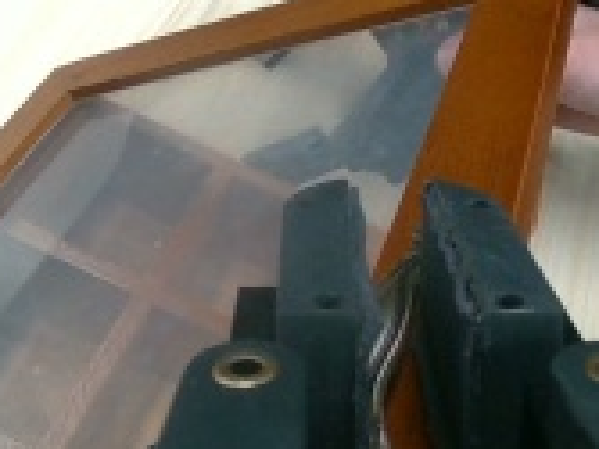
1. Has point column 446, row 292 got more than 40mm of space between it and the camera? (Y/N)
Y
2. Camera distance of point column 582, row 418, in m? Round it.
0.07
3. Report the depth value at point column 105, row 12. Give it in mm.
402
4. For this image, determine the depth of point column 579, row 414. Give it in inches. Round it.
3
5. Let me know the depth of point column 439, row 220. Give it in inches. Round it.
4
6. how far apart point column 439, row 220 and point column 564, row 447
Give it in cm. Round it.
4
